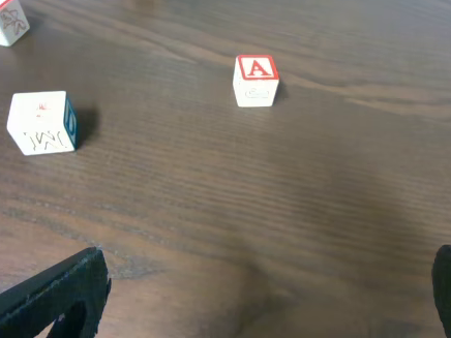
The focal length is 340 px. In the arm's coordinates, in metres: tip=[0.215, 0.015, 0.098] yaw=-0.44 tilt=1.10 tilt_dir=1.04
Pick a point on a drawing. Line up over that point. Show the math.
Drawing: at (9, 13)
Going straight down, the gripper lands: below the image
Error right in the image ≈ -0.191 m
Error up in the image ≈ 0.214 m
Image right, in the arm's axes = (cos(yaw), sin(yaw)) = (cos(-0.44), sin(-0.44)) = (0.905, -0.426)
Image up, in the arm's axes = (-sin(yaw), cos(yaw)) = (0.426, 0.905)
Move = error right × image right + error up × image up = -0.191 × (0.905, -0.426) + 0.214 × (0.426, 0.905) = (-0.082, 0.275) m
New position = tip + move = (0.215, 0.015) + (-0.082, 0.275) = (0.133, 0.290) m
Length of the move = √((-0.082)² + 0.275²) = 0.287 m
Lined up before moving (within 0.02 m)? 0.287 ≥ 0.02, so no
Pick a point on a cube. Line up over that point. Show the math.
Cube: at (254, 72)
Going straight down, the gripper lands: below the image
Error right in the image ≈ 0.004 m
Error up in the image ≈ 0.175 m
Image right, in the arm's axes = (cos(yaw), sin(yaw)) = (cos(-0.44), sin(-0.44)) = (0.905, -0.426)
Image up, in the arm's axes = (-sin(yaw), cos(yaw)) = (0.426, 0.905)
Move = error right × image right + error up × image up = 0.004 × (0.905, -0.426) + 0.175 × (0.426, 0.905) = (0.078, 0.157) m
New position = tip + move = (0.215, 0.015) + (0.078, 0.157) = (0.293, 0.172) m
Length of the move = √(0.078² + 0.157²) = 0.175 m
Lined up before moving (within 0.02 m)? 0.175 ≥ 0.02, so no
